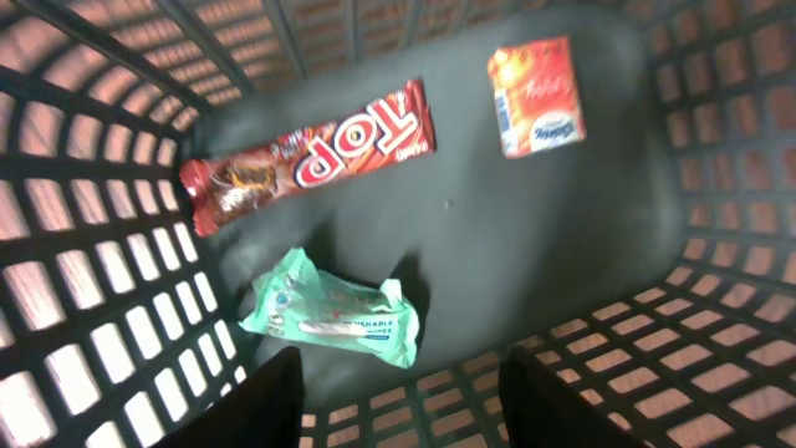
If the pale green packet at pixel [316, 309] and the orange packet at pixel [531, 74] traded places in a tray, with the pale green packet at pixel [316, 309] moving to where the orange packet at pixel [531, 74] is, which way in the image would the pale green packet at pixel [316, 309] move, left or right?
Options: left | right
right
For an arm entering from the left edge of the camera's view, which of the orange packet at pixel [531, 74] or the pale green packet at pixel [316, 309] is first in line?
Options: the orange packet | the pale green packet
the pale green packet
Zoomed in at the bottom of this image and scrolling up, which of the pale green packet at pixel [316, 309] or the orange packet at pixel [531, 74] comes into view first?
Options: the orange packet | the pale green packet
the pale green packet
